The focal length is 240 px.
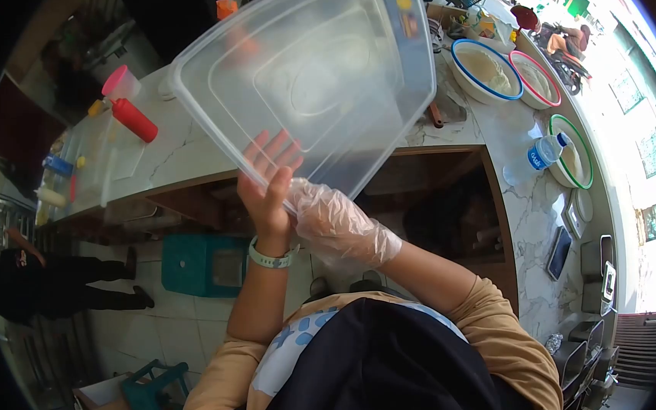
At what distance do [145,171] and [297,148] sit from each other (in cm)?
59.4

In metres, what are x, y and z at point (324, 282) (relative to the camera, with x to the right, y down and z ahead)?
(-0.021, 0.413, 1.213)

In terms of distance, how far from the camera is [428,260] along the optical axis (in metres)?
0.282

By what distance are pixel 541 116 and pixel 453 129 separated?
48.3cm

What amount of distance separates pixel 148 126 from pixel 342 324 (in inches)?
28.56

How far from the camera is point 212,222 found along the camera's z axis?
3.288 feet

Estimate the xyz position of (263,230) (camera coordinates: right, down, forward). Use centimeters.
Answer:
(-7.8, 3.1, 27.5)

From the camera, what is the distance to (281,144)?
0.296 metres

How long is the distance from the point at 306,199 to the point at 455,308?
0.832 ft

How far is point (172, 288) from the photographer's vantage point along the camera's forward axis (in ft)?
2.726

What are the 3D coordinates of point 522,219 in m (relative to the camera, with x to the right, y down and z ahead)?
(0.530, 0.035, 0.480)

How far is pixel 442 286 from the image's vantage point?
27.1 cm

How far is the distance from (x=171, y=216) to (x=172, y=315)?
884 mm

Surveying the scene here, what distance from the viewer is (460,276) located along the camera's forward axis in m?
0.274

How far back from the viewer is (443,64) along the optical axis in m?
0.623

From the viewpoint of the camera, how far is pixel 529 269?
0.441 m

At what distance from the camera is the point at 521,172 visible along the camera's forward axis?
0.506 m

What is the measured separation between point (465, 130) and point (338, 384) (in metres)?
0.659
